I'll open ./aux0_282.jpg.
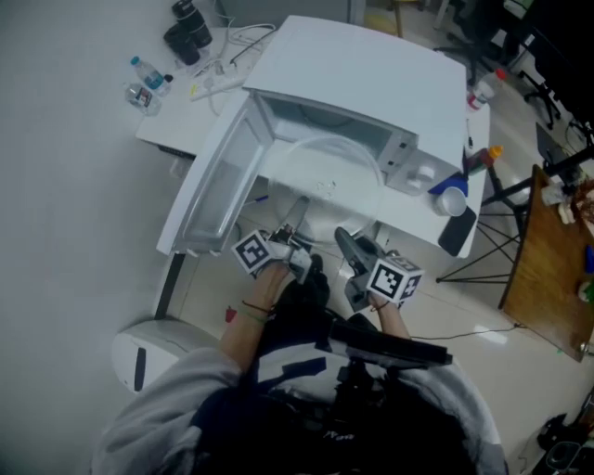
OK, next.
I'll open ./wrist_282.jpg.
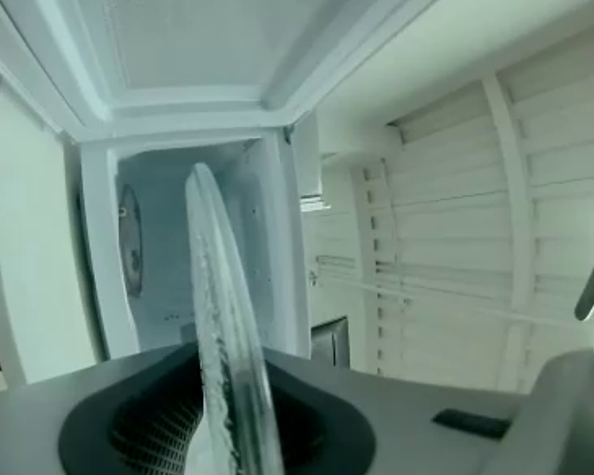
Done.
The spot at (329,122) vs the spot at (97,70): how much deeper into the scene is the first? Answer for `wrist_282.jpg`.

5.7 feet

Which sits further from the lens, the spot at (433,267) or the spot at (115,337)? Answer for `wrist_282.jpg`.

the spot at (433,267)

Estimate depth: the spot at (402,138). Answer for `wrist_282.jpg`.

7.7 feet

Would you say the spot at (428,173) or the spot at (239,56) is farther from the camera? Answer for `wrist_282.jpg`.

the spot at (428,173)

